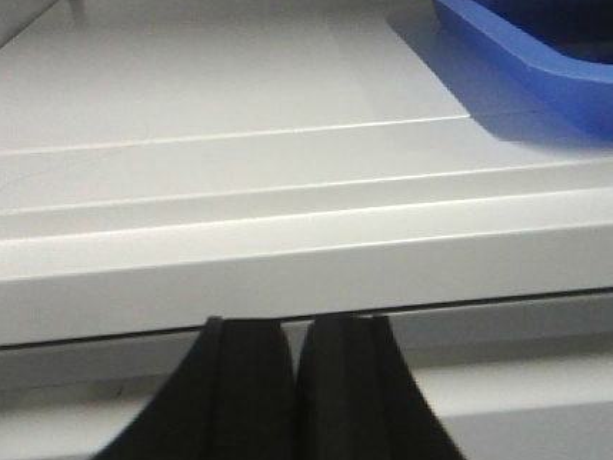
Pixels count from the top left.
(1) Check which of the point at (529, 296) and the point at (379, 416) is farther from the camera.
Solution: the point at (529, 296)
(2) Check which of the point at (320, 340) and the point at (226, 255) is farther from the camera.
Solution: the point at (226, 255)
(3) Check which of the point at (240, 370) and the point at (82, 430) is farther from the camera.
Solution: the point at (82, 430)
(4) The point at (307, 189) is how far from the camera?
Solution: 232 mm
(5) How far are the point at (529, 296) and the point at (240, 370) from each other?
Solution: 154 mm
